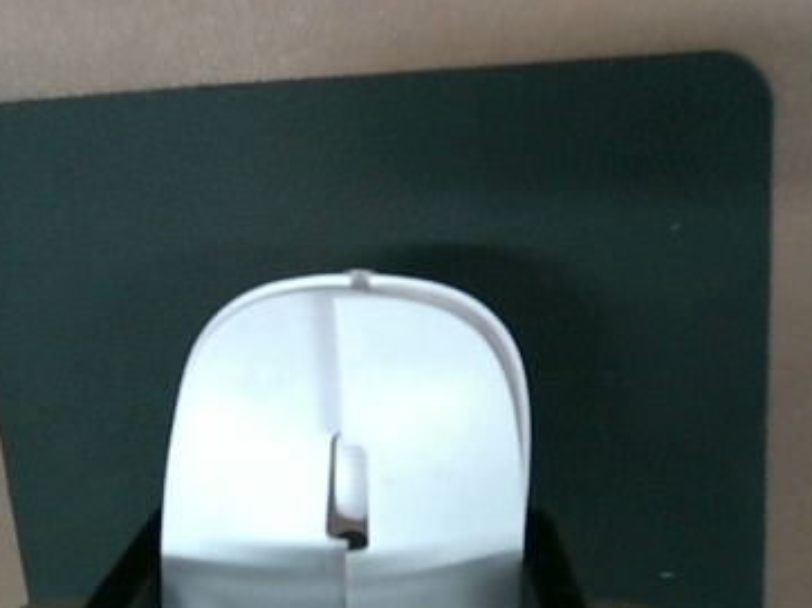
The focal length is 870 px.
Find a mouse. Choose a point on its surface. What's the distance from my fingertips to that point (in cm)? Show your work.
Where the fingertips would meet: pixel (349, 583), depth: about 16.4 cm
Mouse: pixel (348, 470), depth: about 12.8 cm
Ahead = object depth - fingertip depth = 12.8 - 16.4 = -3.6 cm
Right of the fingertips: about 0.2 cm
Down from the fingertips: about -3.0 cm
Total distance = sqrt(ahead^2 + right^2 + down^2) = sqrt((-3.6)^2 + 0.2^2 + (-3.0)^2) = 4.7 cm
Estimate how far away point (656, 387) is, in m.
0.173
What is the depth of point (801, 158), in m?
0.163
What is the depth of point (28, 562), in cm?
19.3
